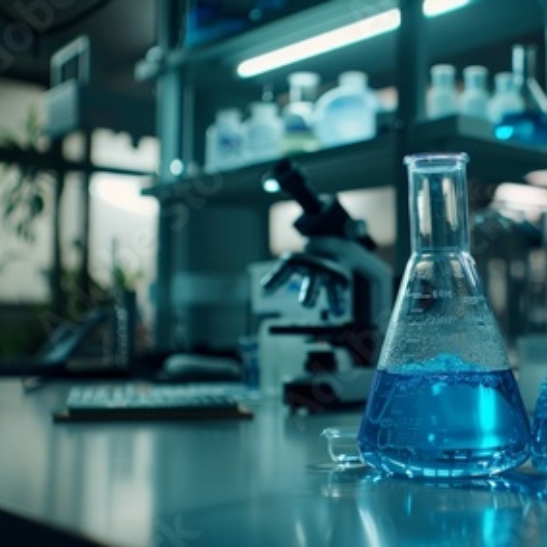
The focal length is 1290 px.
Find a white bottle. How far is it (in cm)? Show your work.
Position in the image: (301, 112)
Opposite edges: (293, 153), (305, 72)
Apparent size = sqrt((305 - 293)**2 + (153 - 72)**2) = 82 px
Actual size ~ 15.6 cm
Depth = focal length * actual size / apparent size = 1290 * 15.6 / 82 = 245.4 cm
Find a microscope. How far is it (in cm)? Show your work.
Position in the image: (324, 305)
Opposite edges: (299, 166), (326, 409)
Apparent size = sqrt((326 - 299)**2 + (409 - 166)**2) = 244 px
Actual size ~ 37.1 cm
Depth = focal length * actual size / apparent size = 1290 * 37.1 / 244 = 196.1 cm
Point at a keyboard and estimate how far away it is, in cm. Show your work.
Position in the image: (151, 403)
Opposite edges: (54, 413), (243, 405)
Apparent size = sqrt((243 - 54)**2 + (413 - 405)**2) = 189 px
Actual size ~ 26.6 cm
Depth = focal length * actual size / apparent size = 1290 * 26.6 / 189 = 181.6 cm
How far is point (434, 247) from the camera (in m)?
1.350
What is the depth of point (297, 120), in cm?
242.5
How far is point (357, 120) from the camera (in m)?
2.308
